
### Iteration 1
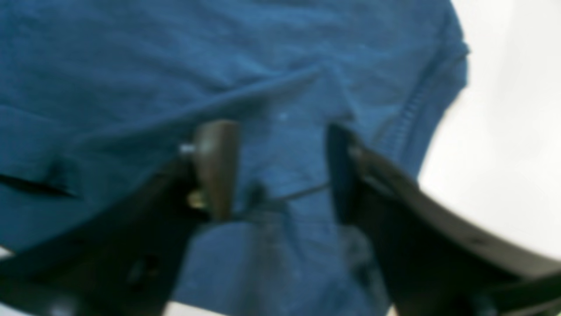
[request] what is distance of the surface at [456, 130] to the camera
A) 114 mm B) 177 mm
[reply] B) 177 mm

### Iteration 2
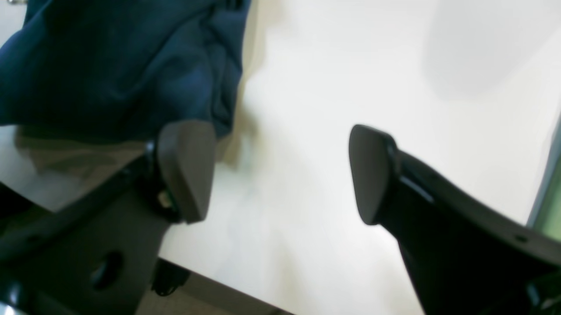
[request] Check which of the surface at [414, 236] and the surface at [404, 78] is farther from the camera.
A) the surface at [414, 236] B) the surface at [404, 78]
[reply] B) the surface at [404, 78]
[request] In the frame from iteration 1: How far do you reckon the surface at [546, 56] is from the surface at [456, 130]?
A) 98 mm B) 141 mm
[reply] A) 98 mm
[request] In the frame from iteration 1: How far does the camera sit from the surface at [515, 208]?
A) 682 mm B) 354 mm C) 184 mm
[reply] C) 184 mm
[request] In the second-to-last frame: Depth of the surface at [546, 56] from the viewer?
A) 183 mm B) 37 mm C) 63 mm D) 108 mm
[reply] A) 183 mm
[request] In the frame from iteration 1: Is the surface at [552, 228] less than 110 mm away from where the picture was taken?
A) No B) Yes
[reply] A) No
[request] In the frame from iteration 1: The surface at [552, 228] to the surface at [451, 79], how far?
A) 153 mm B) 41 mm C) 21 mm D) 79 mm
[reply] A) 153 mm
